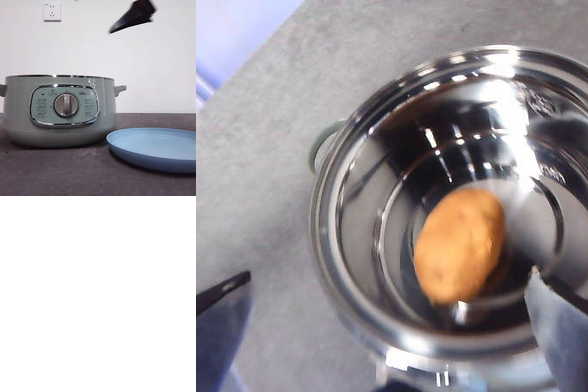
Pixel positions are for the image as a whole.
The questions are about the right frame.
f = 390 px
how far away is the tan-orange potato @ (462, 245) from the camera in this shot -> 27.9 cm
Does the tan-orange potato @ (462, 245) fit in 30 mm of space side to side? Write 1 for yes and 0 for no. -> 0
